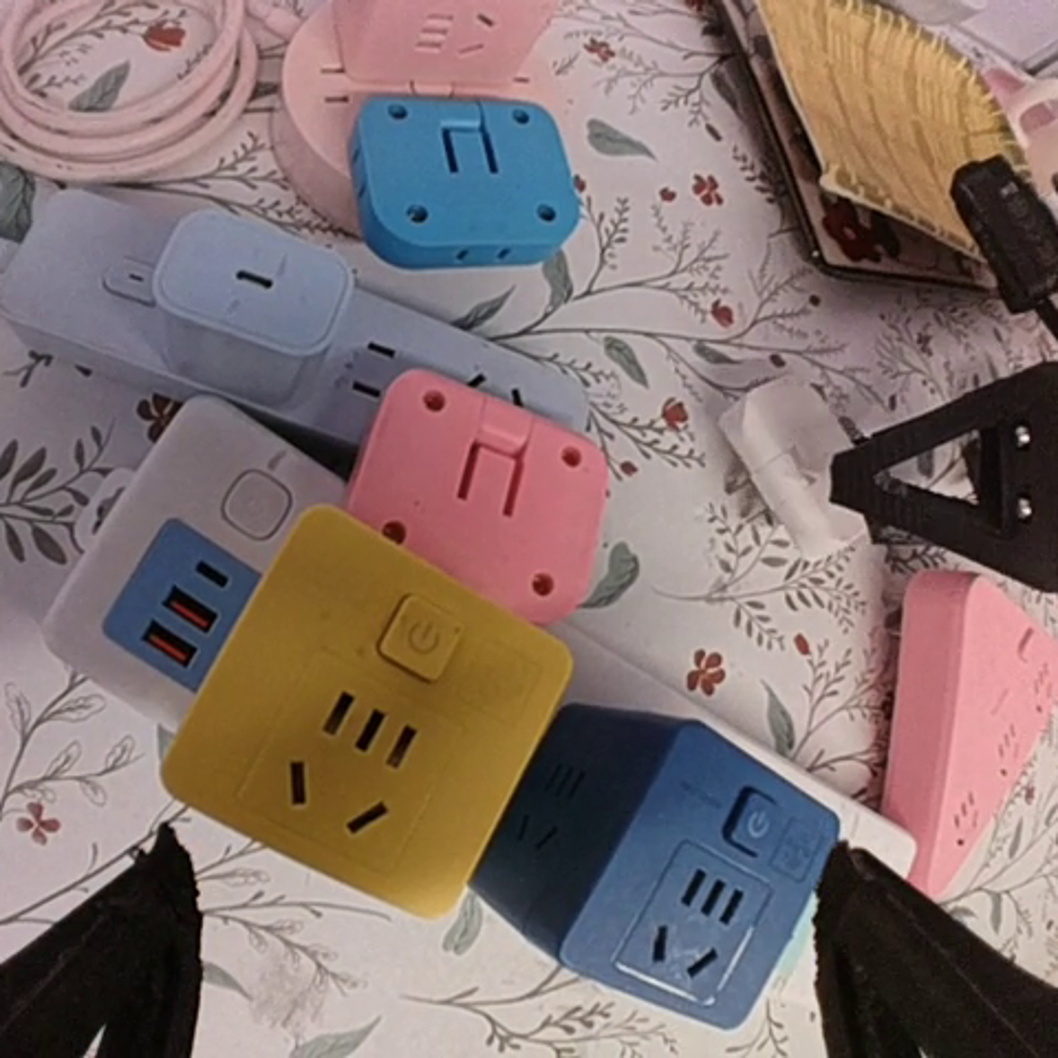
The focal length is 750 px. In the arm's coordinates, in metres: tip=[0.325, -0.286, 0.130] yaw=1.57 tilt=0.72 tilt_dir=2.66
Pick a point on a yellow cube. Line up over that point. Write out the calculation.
Yellow cube: pixel (366, 721)
Where the gripper would land: (434, 842)
Error right in the picture ≈ -0.012 m
Error up in the picture ≈ 0.023 m
Picture right, in the arm's axes = (cos(yaw), sin(yaw)) = (cos(1.57), sin(1.57)) = (0.001, 1.000)
Picture up, in the arm's axes = (-sin(yaw), cos(yaw)) = (-1.000, 0.001)
Move = error right · picture right + error up · picture up = -0.012 · (0.001, 1.000) + 0.023 · (-1.000, 0.001) = (-0.023, -0.012) m
New position = tip + move = (0.325, -0.286) + (-0.023, -0.012) = (0.302, -0.298) m
Distance to move = √((-0.023)² + (-0.012)²) = 0.026 m
Lined up before the move (within 0.02 m)? 0.026 ≥ 0.02, so no
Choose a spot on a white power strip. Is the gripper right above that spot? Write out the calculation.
White power strip: pixel (142, 618)
Where the gripper would land: (434, 842)
Error right in the picture ≈ -0.057 m
Error up in the picture ≈ 0.041 m
Picture right, in the arm's axes = (cos(yaw), sin(yaw)) = (cos(1.57), sin(1.57)) = (0.001, 1.000)
Picture up, in the arm's axes = (-sin(yaw), cos(yaw)) = (-1.000, 0.001)
Move = error right · picture right + error up · picture up = -0.057 · (0.001, 1.000) + 0.041 · (-1.000, 0.001) = (-0.041, -0.057) m
New position = tip + move = (0.325, -0.286) + (-0.041, -0.057) = (0.284, -0.343) m
Distance to move = √((-0.041)² + (-0.057)²) = 0.070 m
Lined up (within 0.02 m)? 0.070 ≥ 0.02, so no
